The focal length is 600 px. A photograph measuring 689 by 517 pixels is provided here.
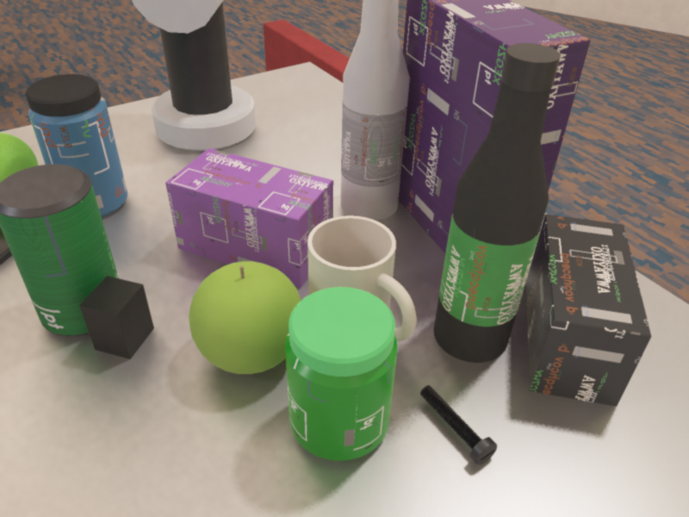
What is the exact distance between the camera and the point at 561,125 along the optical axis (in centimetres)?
46.9

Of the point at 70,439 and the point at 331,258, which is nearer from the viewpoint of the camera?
the point at 70,439

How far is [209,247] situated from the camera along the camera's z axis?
0.547 m

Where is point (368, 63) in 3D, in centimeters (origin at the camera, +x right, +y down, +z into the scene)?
(2.0, -16.6, 51.5)

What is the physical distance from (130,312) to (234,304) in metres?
0.094

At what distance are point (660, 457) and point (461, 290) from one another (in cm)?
17.2

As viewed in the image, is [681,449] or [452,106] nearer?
[681,449]

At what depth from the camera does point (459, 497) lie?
14.98 inches

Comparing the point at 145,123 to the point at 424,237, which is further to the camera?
the point at 145,123

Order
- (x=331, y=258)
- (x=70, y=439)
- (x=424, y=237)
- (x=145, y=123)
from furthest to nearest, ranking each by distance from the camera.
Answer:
(x=145, y=123) > (x=424, y=237) > (x=331, y=258) > (x=70, y=439)

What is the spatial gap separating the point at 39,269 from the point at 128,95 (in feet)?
7.847

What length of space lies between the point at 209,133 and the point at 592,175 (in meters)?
1.818

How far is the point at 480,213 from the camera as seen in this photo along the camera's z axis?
386 millimetres

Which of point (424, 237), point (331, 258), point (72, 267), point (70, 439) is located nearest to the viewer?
point (70, 439)

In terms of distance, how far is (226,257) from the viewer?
1.788ft

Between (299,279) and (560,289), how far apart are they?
214mm

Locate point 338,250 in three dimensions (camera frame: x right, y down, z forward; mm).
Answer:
(-5, -7, 493)

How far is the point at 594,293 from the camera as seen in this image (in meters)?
0.420

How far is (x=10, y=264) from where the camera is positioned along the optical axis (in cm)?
54.5

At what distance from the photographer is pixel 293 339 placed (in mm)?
349

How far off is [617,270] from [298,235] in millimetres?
244

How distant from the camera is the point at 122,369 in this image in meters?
0.454

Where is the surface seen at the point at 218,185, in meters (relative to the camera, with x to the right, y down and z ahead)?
(-0.108, -0.062, 0.517)
